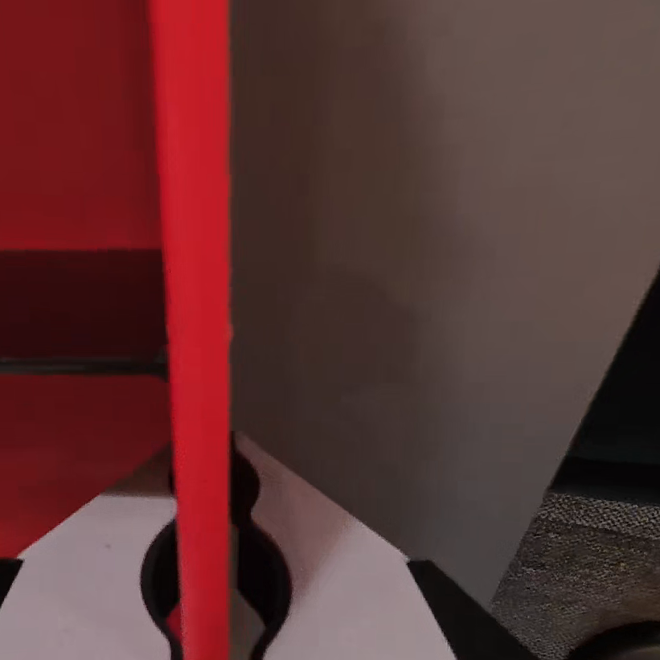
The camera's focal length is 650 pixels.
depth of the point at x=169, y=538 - 3.7 inches
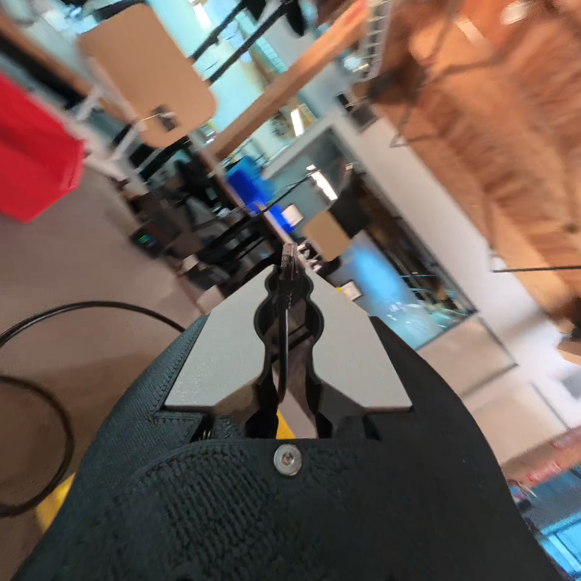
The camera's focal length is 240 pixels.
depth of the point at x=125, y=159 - 34.1 inches
